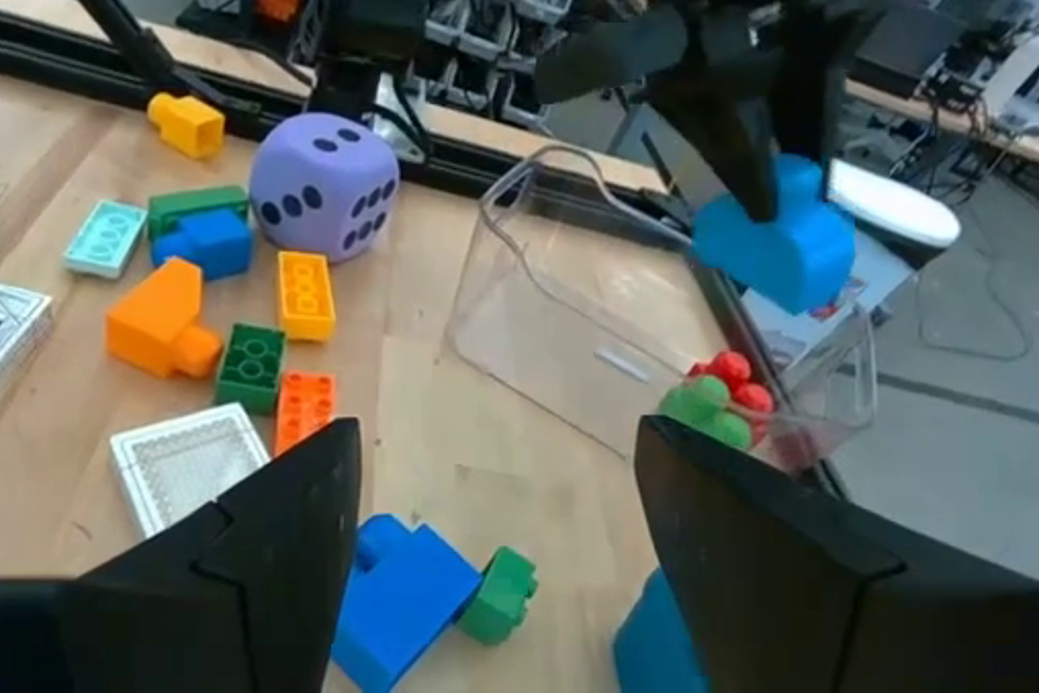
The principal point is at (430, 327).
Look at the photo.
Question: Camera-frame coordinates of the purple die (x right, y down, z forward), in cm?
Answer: -7.3, -9.6, 43.5

